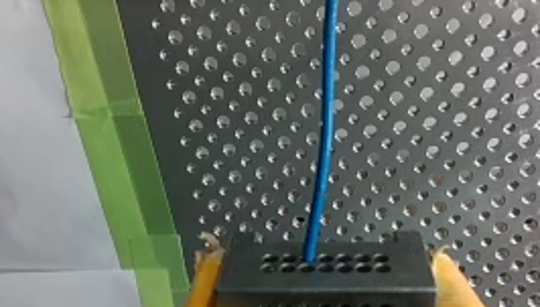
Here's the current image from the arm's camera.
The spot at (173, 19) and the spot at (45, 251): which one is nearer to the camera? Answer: the spot at (173, 19)
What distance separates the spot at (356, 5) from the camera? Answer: 39.1 cm
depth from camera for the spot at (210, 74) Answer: 42.0 cm
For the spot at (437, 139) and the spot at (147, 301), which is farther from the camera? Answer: the spot at (147, 301)
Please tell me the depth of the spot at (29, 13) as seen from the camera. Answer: 43.1 cm
